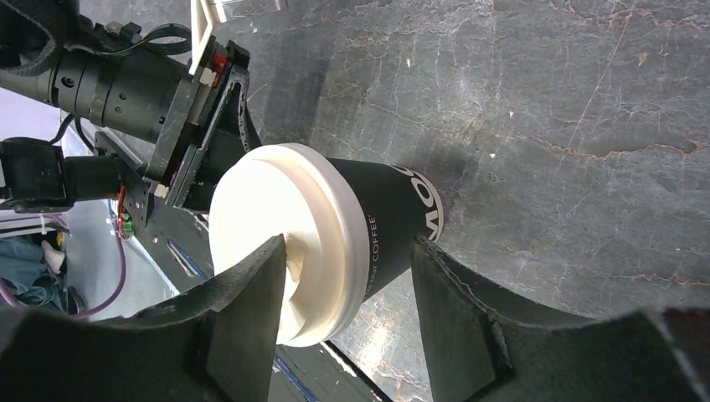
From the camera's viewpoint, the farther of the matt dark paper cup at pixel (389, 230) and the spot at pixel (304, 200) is the matt dark paper cup at pixel (389, 230).
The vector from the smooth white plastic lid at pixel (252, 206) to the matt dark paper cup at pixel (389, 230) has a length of 6 cm.
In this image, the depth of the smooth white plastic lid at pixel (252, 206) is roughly 15 cm.
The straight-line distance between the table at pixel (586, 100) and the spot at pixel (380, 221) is 12 cm.
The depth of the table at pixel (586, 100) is 17 cm.
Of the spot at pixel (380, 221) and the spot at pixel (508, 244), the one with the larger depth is the spot at pixel (508, 244).
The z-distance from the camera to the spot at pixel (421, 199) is 21 cm.
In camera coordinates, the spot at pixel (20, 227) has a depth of 73 cm.
